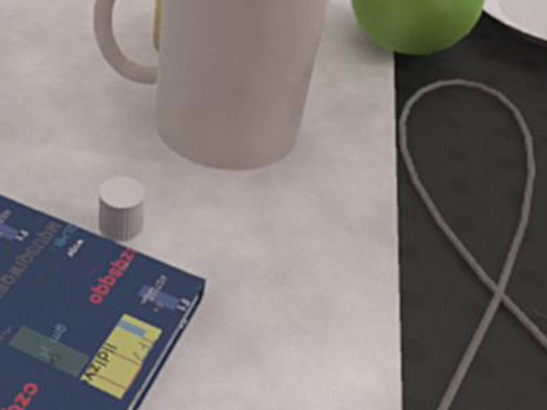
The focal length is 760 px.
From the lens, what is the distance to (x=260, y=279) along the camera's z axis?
352 millimetres

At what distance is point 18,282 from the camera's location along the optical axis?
311 millimetres

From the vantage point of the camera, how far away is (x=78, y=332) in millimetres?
298

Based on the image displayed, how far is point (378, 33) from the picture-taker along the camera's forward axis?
0.49 metres

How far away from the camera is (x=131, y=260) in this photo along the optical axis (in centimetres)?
33.0

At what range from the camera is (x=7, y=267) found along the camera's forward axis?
0.32m

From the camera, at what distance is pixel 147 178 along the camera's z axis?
389mm

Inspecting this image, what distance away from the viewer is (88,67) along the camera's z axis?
45.2 cm

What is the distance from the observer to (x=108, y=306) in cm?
31.0
